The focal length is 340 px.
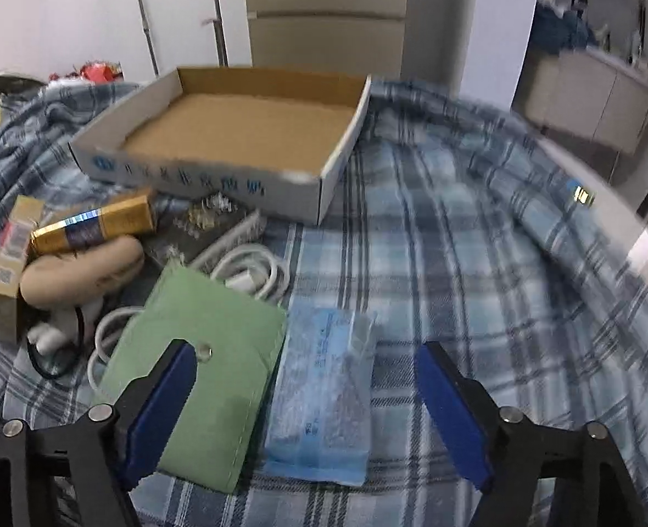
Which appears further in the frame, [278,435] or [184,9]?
[184,9]

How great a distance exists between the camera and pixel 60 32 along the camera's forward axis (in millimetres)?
1710

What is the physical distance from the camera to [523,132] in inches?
9.47

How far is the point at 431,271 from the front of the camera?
200 mm

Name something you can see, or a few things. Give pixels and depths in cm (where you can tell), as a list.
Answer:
- beige mushroom-shaped soft toy (83, 272): 13.5 cm
- white cable (248, 272)
- green felt pouch (204, 360)
- blue plaid cloth (495, 272): 20.0 cm
- blue face-mask packet (325, 393): 12.5 cm
- gold-and-blue pack (94, 225): 16.7 cm

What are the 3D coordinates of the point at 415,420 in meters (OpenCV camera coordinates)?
(0.044, 0.074, 0.144)

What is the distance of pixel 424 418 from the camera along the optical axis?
0.473 ft

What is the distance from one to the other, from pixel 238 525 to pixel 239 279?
0.404 feet

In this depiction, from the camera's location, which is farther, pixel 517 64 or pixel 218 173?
pixel 517 64

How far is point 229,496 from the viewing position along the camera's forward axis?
11.7 cm

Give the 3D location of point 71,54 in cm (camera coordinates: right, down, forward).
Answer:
(-224.1, -187.8, 194.5)

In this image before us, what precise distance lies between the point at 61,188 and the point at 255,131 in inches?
7.95

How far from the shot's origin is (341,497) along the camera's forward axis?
12.0 centimetres

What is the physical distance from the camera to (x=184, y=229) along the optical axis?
188 millimetres

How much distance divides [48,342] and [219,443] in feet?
0.352

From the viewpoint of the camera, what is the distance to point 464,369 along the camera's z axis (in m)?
0.160

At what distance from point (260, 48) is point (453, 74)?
75.4 cm

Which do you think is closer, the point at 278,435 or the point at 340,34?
the point at 278,435
